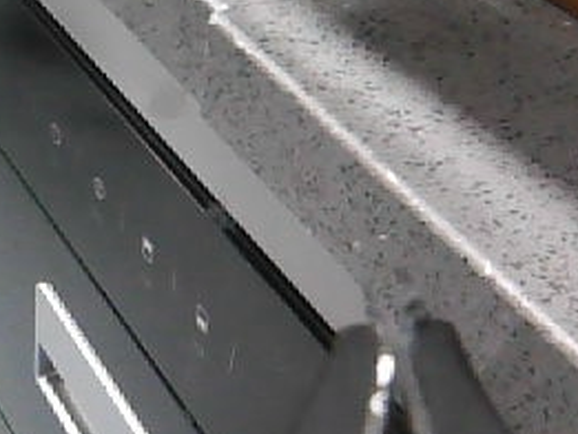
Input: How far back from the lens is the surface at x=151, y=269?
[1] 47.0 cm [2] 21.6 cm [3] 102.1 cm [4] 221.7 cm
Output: [1]
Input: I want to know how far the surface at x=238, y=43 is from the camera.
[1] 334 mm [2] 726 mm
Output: [1]
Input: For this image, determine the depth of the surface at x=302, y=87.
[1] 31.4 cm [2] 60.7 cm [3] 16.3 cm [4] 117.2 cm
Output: [1]
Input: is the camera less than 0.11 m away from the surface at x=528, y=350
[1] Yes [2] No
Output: [2]
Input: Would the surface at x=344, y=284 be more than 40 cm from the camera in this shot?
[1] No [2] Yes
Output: [1]
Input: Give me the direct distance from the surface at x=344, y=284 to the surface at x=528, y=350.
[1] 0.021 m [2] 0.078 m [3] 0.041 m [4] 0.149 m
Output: [2]
